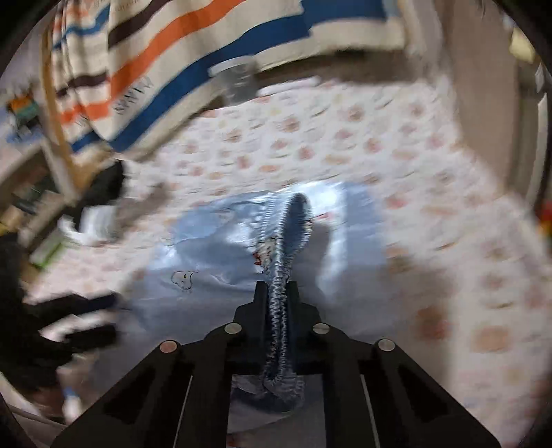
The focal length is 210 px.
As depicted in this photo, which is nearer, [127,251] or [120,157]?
[127,251]

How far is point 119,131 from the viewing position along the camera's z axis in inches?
15.61

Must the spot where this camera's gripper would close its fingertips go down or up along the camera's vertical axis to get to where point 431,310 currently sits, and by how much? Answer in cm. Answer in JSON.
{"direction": "down", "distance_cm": 2.2}

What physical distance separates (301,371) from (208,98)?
0.529 m

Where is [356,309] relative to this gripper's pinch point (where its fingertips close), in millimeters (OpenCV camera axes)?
(59, 21, 14)

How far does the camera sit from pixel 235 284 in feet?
0.565

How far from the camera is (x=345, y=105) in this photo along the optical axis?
1.118 ft

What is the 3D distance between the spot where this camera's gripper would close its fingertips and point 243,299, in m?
0.045

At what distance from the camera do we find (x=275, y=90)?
0.379 metres

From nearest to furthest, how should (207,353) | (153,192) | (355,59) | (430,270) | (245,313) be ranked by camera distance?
1. (207,353)
2. (245,313)
3. (430,270)
4. (355,59)
5. (153,192)

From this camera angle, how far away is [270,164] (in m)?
0.410

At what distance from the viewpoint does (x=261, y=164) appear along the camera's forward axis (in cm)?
41.7

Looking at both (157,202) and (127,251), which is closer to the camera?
(127,251)

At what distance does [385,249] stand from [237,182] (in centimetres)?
29.4

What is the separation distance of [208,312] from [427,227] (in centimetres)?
23.3

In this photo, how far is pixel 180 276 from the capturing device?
201 millimetres

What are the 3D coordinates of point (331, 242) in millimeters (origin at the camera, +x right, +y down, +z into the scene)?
(52, 9, 194)

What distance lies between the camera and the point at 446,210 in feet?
0.647

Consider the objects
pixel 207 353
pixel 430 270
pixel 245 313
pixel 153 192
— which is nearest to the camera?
pixel 207 353

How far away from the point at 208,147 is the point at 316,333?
48.1cm

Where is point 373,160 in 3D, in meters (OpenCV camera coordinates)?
(0.175, -0.131, 0.336)

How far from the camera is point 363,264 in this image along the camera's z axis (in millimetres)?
167

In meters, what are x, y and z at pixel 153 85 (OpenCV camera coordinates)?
(-0.301, -0.360, 0.359)

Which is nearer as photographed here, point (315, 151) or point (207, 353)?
point (207, 353)

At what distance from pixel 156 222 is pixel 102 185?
0.143 meters

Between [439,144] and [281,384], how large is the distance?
1.428 ft

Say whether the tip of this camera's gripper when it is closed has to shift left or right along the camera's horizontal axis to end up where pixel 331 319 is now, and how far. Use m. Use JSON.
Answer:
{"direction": "right", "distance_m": 0.039}
